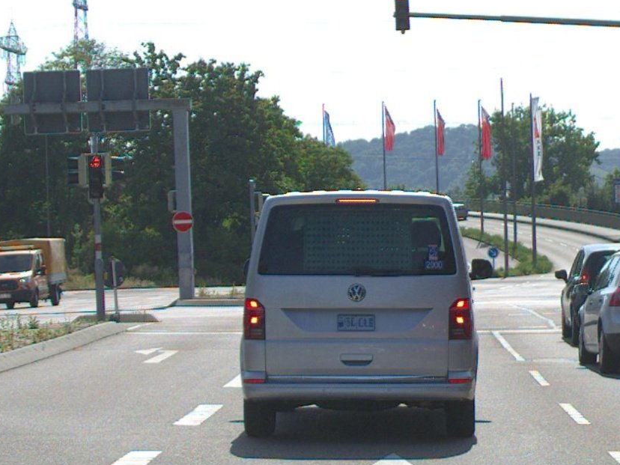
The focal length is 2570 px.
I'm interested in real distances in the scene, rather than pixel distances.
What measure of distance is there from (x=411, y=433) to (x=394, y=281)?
1.85 meters

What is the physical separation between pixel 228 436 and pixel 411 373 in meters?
1.87

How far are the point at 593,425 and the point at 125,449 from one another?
15.4 ft

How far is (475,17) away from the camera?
48.3m

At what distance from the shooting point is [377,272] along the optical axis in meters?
19.5

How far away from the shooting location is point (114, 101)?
74283 mm

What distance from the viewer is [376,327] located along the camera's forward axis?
1965cm

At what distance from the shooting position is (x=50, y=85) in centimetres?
7508

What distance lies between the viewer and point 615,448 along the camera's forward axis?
19060 millimetres

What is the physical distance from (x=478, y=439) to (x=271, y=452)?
5.75ft

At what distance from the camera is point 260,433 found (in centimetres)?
2084

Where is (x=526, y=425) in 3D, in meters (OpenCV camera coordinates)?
(1.84, 1.63, 21.78)

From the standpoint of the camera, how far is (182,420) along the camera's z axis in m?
22.5

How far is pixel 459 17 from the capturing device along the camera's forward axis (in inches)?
1902

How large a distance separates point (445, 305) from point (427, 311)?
13cm

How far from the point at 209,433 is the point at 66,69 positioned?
55.1 metres

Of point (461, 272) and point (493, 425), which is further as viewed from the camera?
point (493, 425)

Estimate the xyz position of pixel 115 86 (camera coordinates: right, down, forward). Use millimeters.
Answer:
(-5645, -4217, 75012)

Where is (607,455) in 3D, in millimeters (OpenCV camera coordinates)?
(2161, 1613, 18568)
